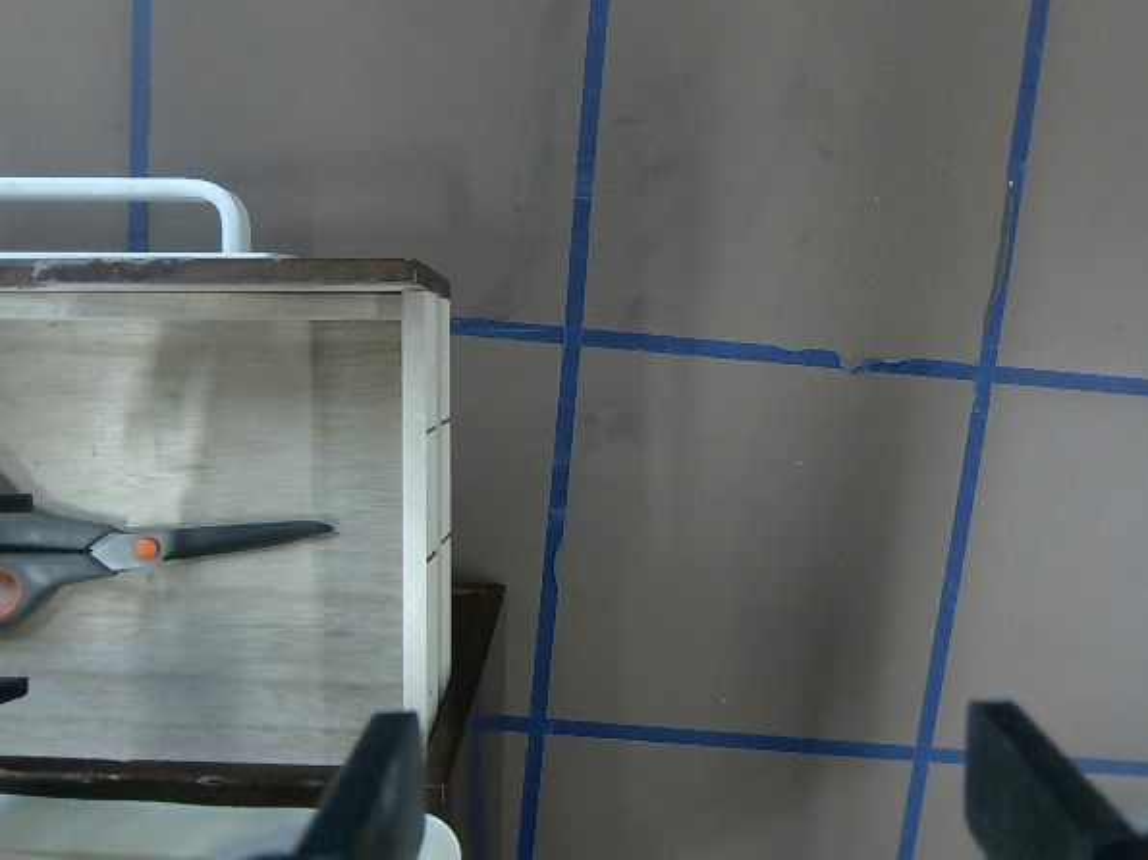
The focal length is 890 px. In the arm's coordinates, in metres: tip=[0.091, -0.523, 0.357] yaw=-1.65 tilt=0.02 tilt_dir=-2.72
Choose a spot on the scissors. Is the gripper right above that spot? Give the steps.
Scissors: at (49, 550)
Spot straight below the gripper: (639, 431)
Gap right in the image ≈ -0.266 m
Gap up in the image ≈ -0.031 m
Image right, in the arm's axes = (cos(yaw), sin(yaw)) = (cos(-1.65), sin(-1.65)) = (-0.079, -0.997)
Image up, in the arm's axes = (-sin(yaw), cos(yaw)) = (0.997, -0.079)
Move = gap right · image right + gap up · image up = -0.266 · (-0.079, -0.997) + (-0.031) · (0.997, -0.079) = (-0.010, 0.268) m
New position = tip + move = (0.091, -0.523) + (-0.010, 0.268) = (0.081, -0.255) m
Length of the move = √((-0.010)² + 0.268²) = 0.268 m
Lined up (within 0.02 m)? 0.268 ≥ 0.02, so no
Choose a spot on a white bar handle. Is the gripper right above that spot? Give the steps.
White bar handle: at (14, 186)
Spot straight below the gripper: (639, 431)
Gap right in the image ≈ -0.257 m
Gap up in the image ≈ 0.126 m
Image right, in the arm's axes = (cos(yaw), sin(yaw)) = (cos(-1.65), sin(-1.65)) = (-0.079, -0.997)
Image up, in the arm's axes = (-sin(yaw), cos(yaw)) = (0.997, -0.079)
Move = gap right · image right + gap up · image up = -0.257 · (-0.079, -0.997) + 0.126 · (0.997, -0.079) = (0.146, 0.246) m
New position = tip + move = (0.091, -0.523) + (0.146, 0.246) = (0.237, -0.277) m
Length of the move = √(0.146² + 0.246²) = 0.286 m
Lined up (within 0.02 m)? 0.286 ≥ 0.02, so no
